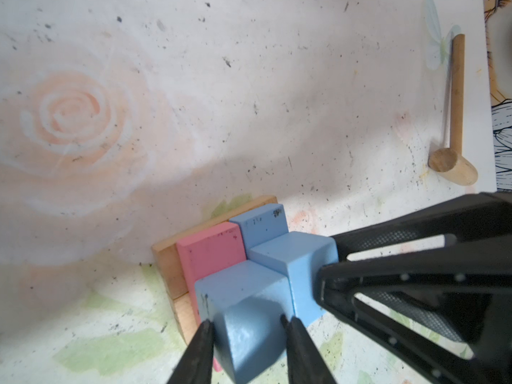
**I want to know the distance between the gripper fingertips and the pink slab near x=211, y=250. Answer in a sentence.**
The separation between the fingertips and the pink slab near x=211, y=250 measures 0.037 m.

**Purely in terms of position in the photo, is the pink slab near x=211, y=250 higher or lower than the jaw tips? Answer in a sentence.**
In the photo, the pink slab near x=211, y=250 appears higher than the jaw tips.

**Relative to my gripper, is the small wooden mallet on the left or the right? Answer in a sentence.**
To line up with the small wooden mallet, the gripper must shift right.

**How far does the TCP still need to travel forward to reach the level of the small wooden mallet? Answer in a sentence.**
To be level with the small wooden mallet, the gripper must still advance 0.191 m.

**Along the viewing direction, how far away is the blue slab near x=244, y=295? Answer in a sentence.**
Judging by eye, the blue slab near x=244, y=295 is 0.090 m from the camera.

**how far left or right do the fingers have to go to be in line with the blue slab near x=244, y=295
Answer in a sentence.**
The lateral shift required before the jaws line up with the blue slab near x=244, y=295 is 0.002 m left.

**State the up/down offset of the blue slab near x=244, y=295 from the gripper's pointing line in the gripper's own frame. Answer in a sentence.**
Measured in the wrist cam image, the blue slab near x=244, y=295's vertical distance from the end effector's aim line is 0.017 m up.

